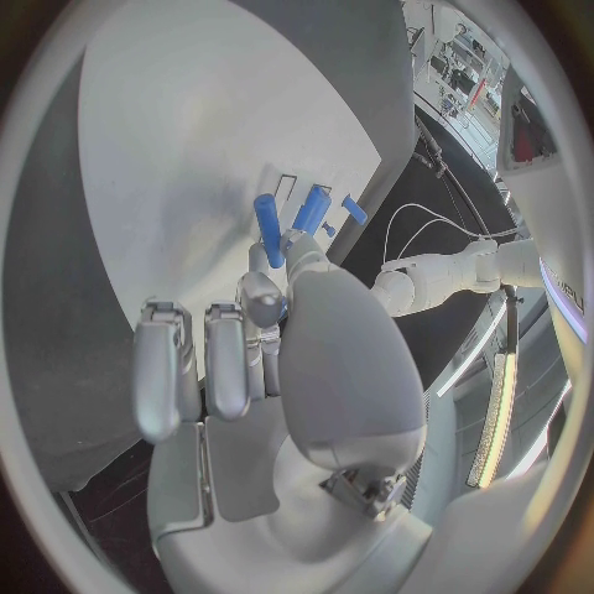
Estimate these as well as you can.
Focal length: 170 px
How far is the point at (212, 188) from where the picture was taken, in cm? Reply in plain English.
Looking through the camera, the point at (212, 188) is about 8.5 cm away.
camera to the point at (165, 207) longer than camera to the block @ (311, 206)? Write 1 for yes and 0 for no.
0
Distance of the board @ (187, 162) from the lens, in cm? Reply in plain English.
The board @ (187, 162) has a depth from the camera of 6.4 cm.
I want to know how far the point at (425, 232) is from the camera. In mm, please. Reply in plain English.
The range from the camera to the point at (425, 232) is 532 mm.
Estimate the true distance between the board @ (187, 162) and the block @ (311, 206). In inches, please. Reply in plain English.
As the crow flies, the board @ (187, 162) to the block @ (311, 206) is 4.1 in.
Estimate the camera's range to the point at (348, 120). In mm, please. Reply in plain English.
Along the camera's viewing axis, the point at (348, 120) is 123 mm out.
